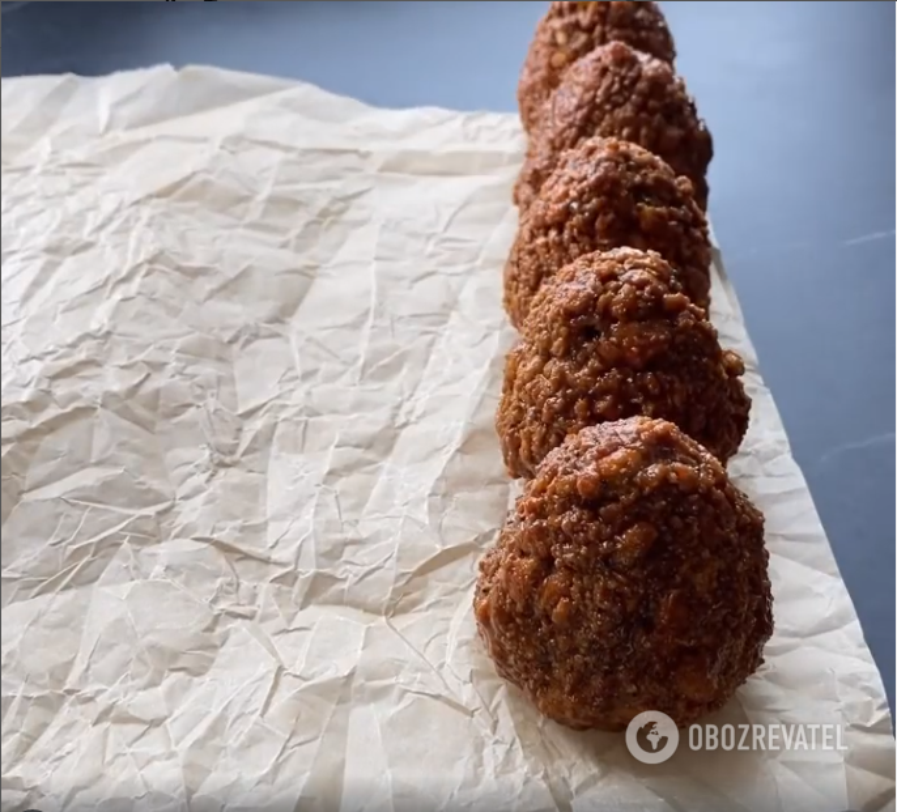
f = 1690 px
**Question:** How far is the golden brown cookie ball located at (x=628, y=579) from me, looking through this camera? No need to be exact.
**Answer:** 23 cm

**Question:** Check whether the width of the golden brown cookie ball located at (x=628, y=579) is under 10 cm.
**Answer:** yes

